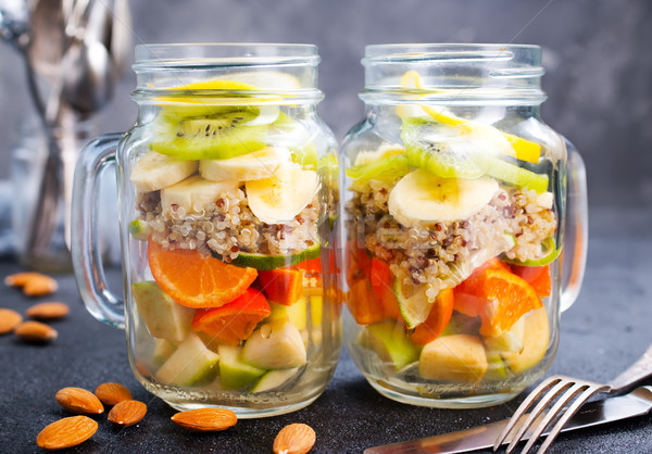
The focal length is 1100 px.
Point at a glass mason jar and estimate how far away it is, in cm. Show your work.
Position in the image: (222, 227)
Edges: (212, 45), (228, 406)
Size in pixels = √((228 - 212)² + (406 - 45)²) = 361 px
True size ≈ 12.8 cm
Depth = focal length · true size / size in pixels = 1100 · 12.8 / 361 = 39.0 cm
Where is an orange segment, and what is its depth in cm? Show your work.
Position in the image: (197, 277)
Edges: (149, 264), (246, 289)
Size in pixels = √((246 - 149)² + (289 - 264)²) = 100 px
True size ≈ 3.5 cm
Depth = focal length · true size / size in pixels = 1100 · 3.5 / 100 = 38.5 cm
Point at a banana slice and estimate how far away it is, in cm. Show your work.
Position in the image: (438, 198)
Edges: (388, 202), (494, 192)
Size in pixels = √((494 - 388)² + (202 - 192)²) = 106 px
True size ≈ 3.7 cm
Depth = focal length · true size / size in pixels = 1100 · 3.7 / 106 = 38.4 cm
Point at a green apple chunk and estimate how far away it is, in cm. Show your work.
Position in the image: (454, 360)
Edges: (418, 361), (486, 357)
Size in pixels = √((486 - 418)² + (361 - 357)²) = 68 px
True size ≈ 2.4 cm
Depth = focal length · true size / size in pixels = 1100 · 2.4 / 68 = 38.8 cm
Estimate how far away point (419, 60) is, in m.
0.401
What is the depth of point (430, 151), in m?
0.383
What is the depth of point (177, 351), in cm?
39.5
